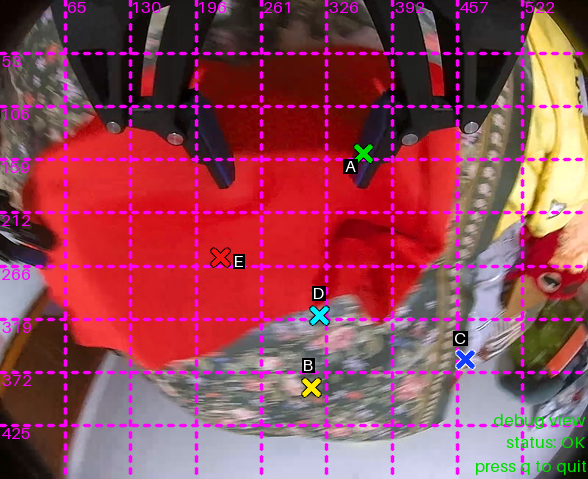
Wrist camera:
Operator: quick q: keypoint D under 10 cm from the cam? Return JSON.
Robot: {"result": false}
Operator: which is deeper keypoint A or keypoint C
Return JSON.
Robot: {"result": "keypoint C"}
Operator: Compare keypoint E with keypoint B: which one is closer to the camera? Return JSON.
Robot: {"result": "keypoint E"}
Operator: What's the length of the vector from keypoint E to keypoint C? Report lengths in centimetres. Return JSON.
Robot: {"result_cm": 39.0}
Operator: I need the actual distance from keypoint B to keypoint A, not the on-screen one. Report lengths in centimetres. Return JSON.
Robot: {"result_cm": 34.7}
